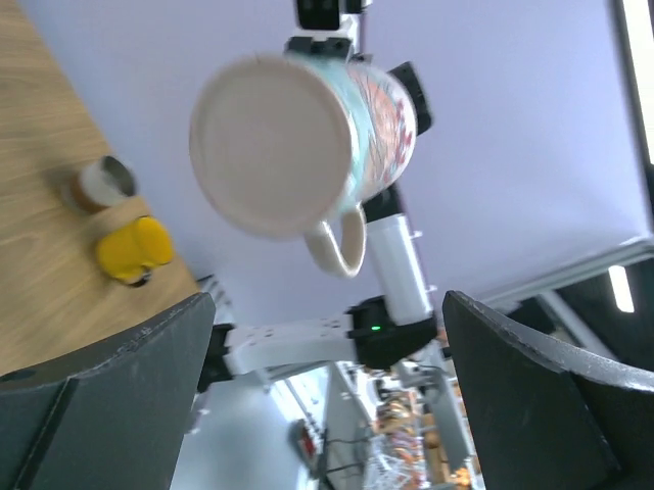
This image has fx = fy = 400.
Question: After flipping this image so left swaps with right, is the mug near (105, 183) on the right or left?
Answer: Right.

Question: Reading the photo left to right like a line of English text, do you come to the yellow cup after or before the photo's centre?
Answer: Before.

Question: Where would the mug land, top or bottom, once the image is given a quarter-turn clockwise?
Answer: Top.

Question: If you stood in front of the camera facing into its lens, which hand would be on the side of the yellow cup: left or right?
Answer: Right.

